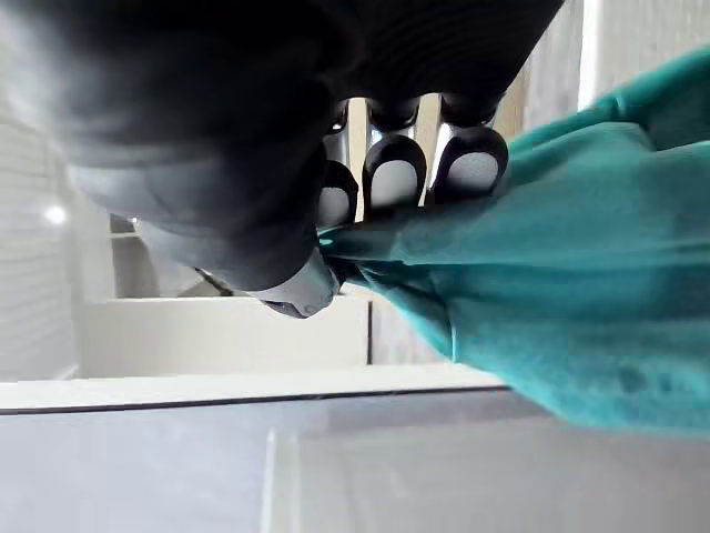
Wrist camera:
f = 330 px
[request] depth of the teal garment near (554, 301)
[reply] about 101 mm
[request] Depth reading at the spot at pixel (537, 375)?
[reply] about 108 mm
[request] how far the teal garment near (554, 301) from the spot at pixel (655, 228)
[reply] about 33 mm
